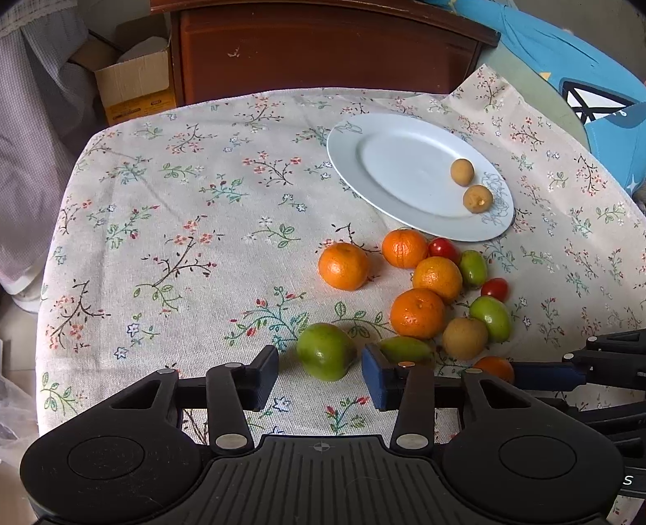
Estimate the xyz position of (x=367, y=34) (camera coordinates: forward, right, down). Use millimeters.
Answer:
(324, 59, -303)

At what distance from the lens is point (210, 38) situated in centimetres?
27.1

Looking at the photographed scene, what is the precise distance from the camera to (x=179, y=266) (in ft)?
0.65

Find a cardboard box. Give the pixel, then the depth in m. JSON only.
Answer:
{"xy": [132, 87], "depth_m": 0.364}

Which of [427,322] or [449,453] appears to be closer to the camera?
[449,453]

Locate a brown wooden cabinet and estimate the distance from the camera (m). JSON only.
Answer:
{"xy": [322, 46], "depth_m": 0.326}

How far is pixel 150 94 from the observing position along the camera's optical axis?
1.315 ft

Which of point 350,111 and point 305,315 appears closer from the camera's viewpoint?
point 305,315

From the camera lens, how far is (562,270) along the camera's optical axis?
0.820 feet

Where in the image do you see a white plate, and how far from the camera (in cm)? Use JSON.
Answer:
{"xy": [388, 174], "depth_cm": 28.6}

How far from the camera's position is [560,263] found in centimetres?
25.7

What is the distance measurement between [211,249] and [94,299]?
94mm

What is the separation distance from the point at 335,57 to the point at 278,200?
0.25 metres

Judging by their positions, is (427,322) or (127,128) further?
(127,128)

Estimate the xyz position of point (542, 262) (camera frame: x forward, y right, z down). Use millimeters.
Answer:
(251, 219, -3)

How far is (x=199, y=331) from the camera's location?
17.1 cm

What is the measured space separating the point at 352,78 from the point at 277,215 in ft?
0.91

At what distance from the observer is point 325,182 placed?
0.882 feet

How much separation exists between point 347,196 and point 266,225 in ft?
0.25

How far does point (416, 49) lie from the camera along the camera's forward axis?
0.36 meters

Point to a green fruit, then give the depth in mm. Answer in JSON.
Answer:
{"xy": [325, 350], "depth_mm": 152}

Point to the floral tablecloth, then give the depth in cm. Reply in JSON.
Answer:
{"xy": [190, 248], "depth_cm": 20.8}
